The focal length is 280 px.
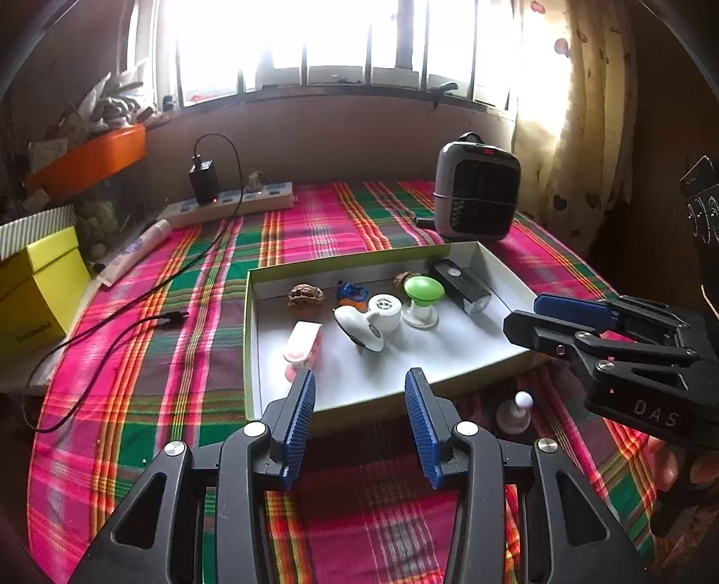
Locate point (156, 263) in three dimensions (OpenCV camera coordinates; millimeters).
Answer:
(-280, -58, 305)

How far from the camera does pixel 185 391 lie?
0.573ft

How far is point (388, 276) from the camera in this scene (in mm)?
277

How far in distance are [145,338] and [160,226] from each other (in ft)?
0.754

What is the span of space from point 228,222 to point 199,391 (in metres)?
0.305

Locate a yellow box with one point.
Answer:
(36, 296)

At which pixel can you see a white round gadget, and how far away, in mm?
[360, 330], 190 mm

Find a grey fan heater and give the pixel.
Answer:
[477,193]

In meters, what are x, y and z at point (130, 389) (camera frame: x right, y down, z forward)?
(-0.194, 0.071, 0.166)

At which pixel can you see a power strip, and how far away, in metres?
(231, 202), 0.401 metres

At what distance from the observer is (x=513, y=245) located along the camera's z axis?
0.362 meters

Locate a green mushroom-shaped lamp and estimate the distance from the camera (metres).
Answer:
(423, 292), 0.217 metres

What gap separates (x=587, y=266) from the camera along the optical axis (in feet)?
1.116

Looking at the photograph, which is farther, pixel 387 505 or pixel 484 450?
pixel 387 505

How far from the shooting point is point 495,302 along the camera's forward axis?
0.841 feet

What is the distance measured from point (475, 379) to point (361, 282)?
0.483 feet

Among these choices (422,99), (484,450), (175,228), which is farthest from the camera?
(422,99)

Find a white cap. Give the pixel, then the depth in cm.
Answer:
[385,312], 21.7 cm

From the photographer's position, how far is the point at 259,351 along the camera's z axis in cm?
20.6

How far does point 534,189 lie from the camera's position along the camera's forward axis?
2.118ft

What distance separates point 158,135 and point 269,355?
0.573m

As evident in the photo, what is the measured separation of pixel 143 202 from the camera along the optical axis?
1.440 ft

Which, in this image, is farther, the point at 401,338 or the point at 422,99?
the point at 422,99
